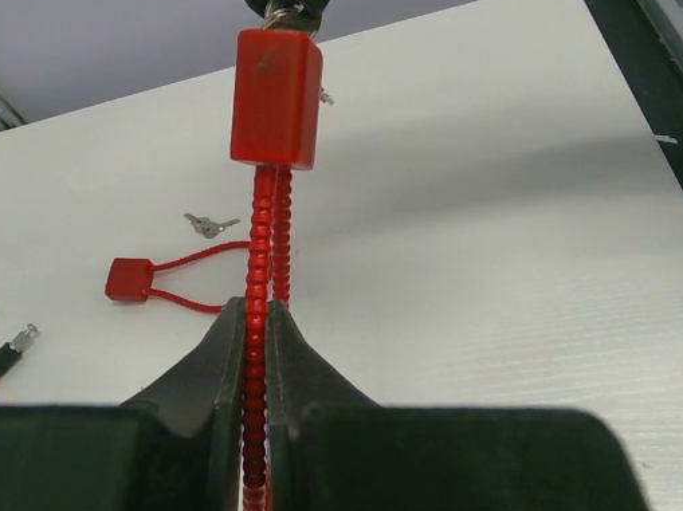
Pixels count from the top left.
The red plastic lock at (281, 62) — how long is it? (Unit: centimeters) Answer: 3.0
